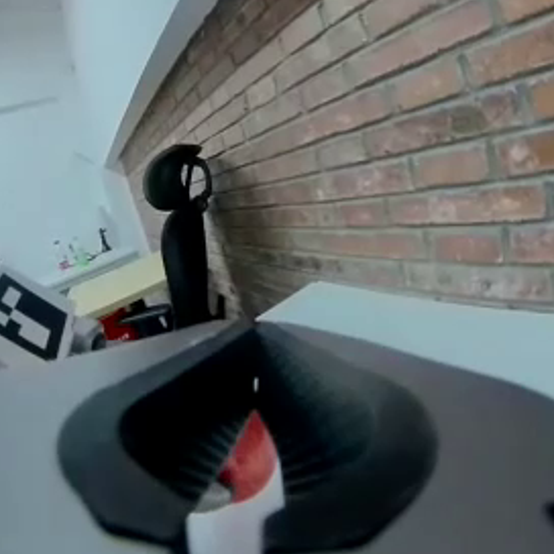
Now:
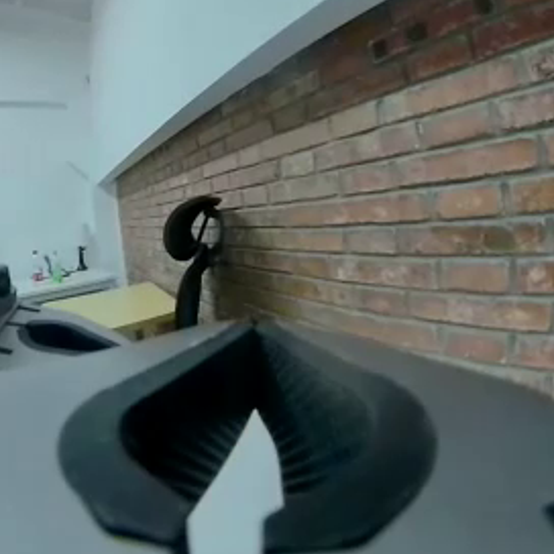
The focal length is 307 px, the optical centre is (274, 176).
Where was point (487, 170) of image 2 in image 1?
[440, 45]
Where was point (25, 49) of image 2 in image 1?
[6, 54]
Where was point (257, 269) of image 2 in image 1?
[248, 209]
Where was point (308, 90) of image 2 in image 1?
[255, 14]
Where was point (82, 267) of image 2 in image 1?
[106, 248]
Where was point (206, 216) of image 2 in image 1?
[190, 167]
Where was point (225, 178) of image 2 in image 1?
[204, 126]
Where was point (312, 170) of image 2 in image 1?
[275, 93]
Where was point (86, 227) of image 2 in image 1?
[102, 209]
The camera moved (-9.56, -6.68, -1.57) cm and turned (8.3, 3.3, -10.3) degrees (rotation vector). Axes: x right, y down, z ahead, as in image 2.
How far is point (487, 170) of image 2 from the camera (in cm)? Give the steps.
Match in image 1: (440, 45)
Lens distortion: too large to triangulate
Depth ≈ 39.2 cm
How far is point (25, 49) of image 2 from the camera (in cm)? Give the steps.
Match in image 1: (6, 54)
Lens distortion: too large to triangulate
Depth ≈ 188.9 cm
